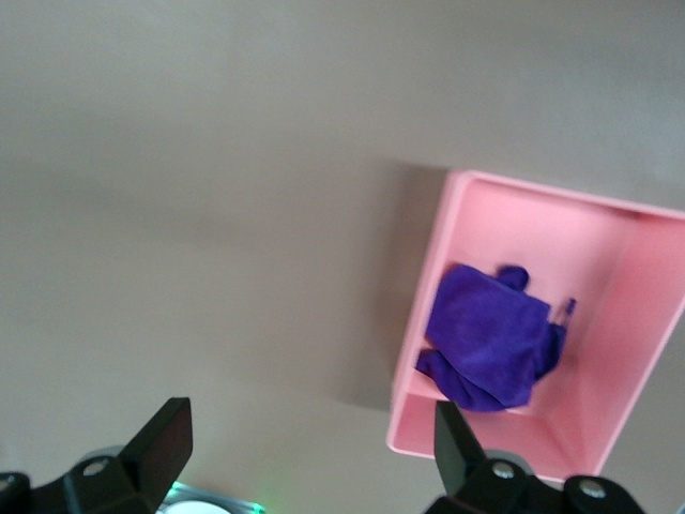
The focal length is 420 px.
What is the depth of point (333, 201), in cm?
48.2
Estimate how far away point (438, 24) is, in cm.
41.4
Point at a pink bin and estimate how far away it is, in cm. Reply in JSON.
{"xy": [612, 254], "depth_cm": 48.7}
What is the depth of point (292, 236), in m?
0.498
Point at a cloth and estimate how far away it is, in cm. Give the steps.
Position in the image: (490, 334)
Edges: (474, 410), (515, 266)
Apparent size = √((515 - 474)² + (410 - 266)²) = 150 px
Real size ≈ 18.9 cm
Depth = focal length · real size / apparent size = 420 · 18.9 / 150 = 52.9 cm
